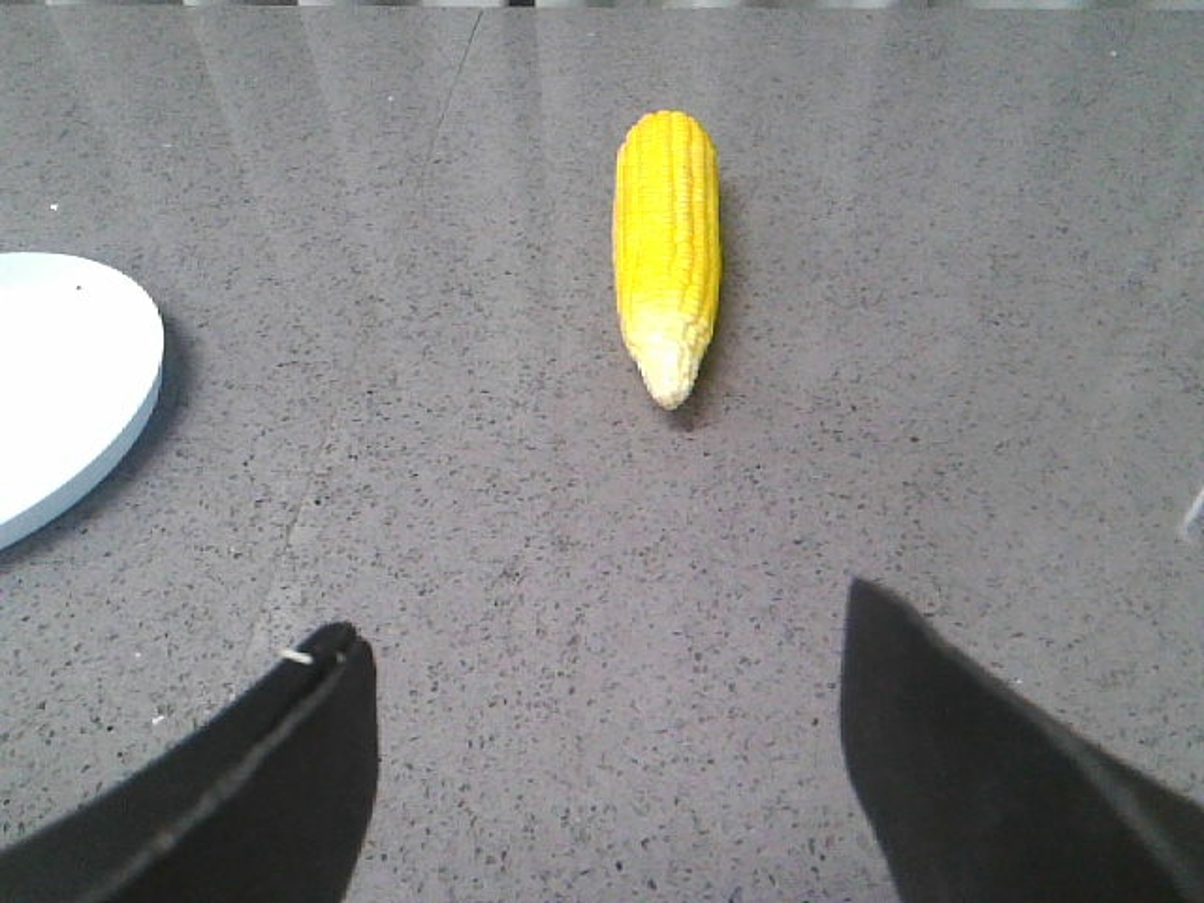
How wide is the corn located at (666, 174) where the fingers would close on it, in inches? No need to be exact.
2 inches
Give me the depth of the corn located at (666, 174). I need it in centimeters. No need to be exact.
42 centimeters
